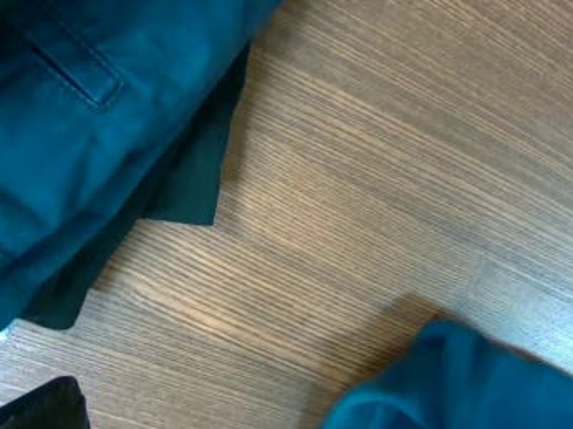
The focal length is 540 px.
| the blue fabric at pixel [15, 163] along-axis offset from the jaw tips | 83 mm |
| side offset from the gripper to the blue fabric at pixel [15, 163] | left by 102 mm |
